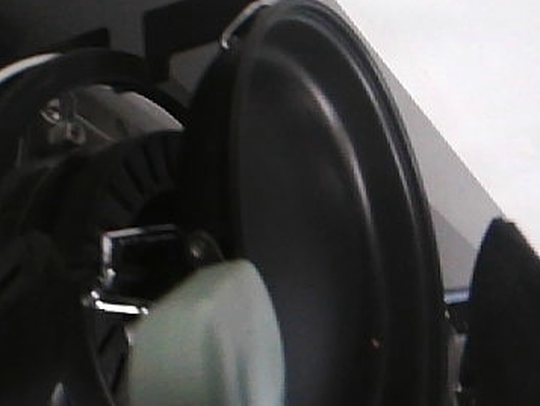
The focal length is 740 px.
**Question:** In this picture, how far from the camera is the spot at <64, 344>? [cm] Roughly is fine.
**Answer:** 11

**Question:** In this picture, how far from the camera is the spot at <454, 150>? [cm] Roughly is fine.
**Answer:** 77

**Question:** In this picture, how far from the camera is the spot at <64, 297>? [cm] Roughly is fine.
**Answer:** 11

**Question:** In this picture, how far from the camera is the spot at <496, 402>? [cm] Roughly is fine.
**Answer:** 11

